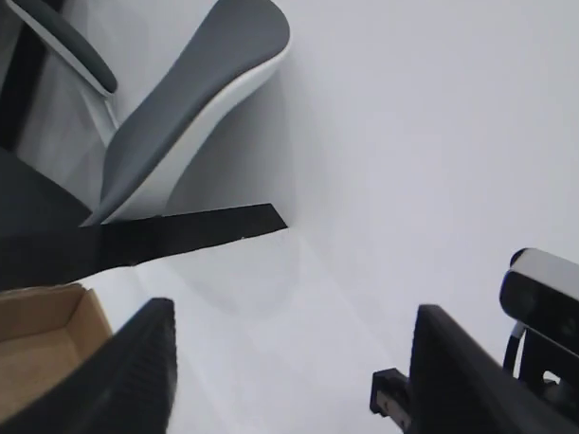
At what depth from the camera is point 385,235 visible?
1.913 ft

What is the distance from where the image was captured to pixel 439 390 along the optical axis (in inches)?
4.86

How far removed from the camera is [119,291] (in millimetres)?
470

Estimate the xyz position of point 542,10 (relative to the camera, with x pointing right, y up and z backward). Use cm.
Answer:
(24.9, 20.4, -45.8)

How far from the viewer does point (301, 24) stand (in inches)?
24.90

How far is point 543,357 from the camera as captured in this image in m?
0.226

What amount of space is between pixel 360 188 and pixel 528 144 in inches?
7.78

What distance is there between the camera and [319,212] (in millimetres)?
639

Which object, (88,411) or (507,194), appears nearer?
(88,411)

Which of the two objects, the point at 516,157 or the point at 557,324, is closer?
the point at 557,324

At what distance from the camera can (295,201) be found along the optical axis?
2.177ft

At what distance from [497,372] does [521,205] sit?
44.5cm

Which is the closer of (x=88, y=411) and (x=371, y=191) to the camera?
(x=88, y=411)

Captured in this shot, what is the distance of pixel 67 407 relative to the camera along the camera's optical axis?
0.287ft

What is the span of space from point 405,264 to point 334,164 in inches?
6.31

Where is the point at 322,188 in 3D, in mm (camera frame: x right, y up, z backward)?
(45, 39, -634)

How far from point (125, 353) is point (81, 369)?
0.017 metres
